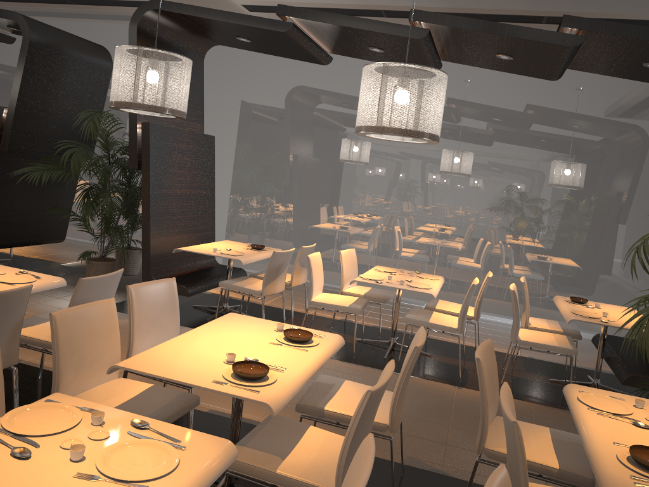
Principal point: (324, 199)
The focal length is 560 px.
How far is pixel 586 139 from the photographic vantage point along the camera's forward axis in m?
7.25

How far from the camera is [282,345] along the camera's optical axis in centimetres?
299

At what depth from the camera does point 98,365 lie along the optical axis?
2822 mm

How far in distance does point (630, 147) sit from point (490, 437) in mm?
5600

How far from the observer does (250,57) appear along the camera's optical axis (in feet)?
28.1

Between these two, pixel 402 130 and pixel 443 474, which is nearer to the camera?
pixel 443 474

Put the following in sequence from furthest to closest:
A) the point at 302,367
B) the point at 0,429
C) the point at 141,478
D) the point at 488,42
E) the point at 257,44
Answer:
the point at 257,44 > the point at 488,42 > the point at 302,367 > the point at 0,429 > the point at 141,478

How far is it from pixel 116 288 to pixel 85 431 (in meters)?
2.00

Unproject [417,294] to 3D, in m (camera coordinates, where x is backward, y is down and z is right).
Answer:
(-7.87, 1.34, 1.31)

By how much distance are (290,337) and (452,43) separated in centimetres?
351

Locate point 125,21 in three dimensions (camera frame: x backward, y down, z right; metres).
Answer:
(-9.19, -2.91, -3.26)

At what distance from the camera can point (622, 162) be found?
23.4ft

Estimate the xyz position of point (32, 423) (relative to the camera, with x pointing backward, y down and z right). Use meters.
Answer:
(-1.84, 0.74, -0.96)

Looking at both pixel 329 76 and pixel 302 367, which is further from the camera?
pixel 329 76

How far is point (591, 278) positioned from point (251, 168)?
4.99 m

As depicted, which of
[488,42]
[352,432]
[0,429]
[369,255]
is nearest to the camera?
[0,429]

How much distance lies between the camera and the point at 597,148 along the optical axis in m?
7.22

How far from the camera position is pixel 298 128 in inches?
329

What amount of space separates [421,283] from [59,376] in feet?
11.9

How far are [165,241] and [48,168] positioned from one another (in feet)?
5.14

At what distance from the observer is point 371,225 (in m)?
8.05

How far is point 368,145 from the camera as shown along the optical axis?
806cm

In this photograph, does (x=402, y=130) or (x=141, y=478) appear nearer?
(x=141, y=478)
